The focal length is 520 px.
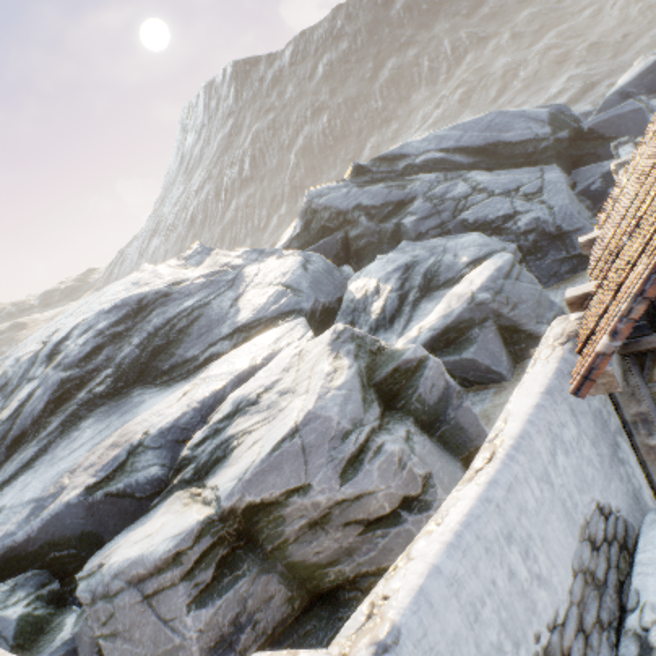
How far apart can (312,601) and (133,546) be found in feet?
9.76

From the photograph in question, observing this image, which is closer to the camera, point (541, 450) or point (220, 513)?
point (541, 450)

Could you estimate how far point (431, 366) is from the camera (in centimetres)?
1003

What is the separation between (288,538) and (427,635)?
177 inches

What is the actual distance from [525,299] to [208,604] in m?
11.0

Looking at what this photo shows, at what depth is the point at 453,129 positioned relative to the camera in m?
25.7

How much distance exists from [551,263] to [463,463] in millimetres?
11765

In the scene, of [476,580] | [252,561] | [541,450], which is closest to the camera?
[476,580]

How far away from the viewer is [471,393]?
13724 millimetres

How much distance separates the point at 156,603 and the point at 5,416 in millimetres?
10918

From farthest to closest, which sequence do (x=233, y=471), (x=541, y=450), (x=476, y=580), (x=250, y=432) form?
(x=250, y=432)
(x=233, y=471)
(x=541, y=450)
(x=476, y=580)

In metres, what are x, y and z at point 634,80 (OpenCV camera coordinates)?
(15.36, -12.73, 28.04)

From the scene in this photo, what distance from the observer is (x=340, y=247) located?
23.8 metres

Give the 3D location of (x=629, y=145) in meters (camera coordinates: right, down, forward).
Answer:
(10.86, -6.78, 20.29)

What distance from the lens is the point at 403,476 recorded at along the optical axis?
7716 mm

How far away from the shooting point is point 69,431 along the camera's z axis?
47.0 feet

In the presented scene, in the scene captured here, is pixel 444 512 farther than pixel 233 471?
No

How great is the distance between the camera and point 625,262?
19.3ft

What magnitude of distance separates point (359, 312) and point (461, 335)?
3922 millimetres

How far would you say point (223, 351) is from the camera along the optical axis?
51.7ft

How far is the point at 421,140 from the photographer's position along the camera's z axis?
84.2ft

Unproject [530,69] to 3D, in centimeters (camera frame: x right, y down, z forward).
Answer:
(2406, -3163, 6498)

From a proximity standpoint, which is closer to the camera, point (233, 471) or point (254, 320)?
point (233, 471)
